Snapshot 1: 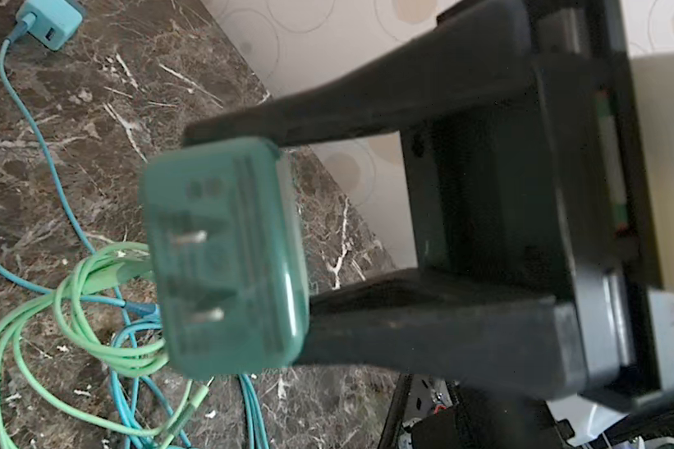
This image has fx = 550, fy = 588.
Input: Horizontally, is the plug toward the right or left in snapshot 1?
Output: Left
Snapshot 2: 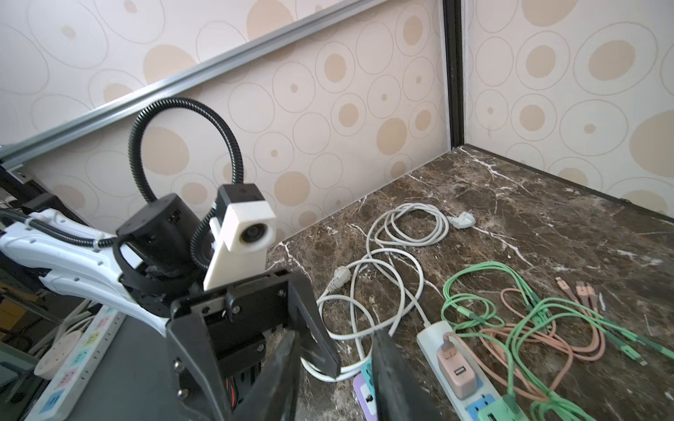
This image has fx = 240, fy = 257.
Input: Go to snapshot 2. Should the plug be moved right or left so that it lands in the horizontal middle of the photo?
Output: Left
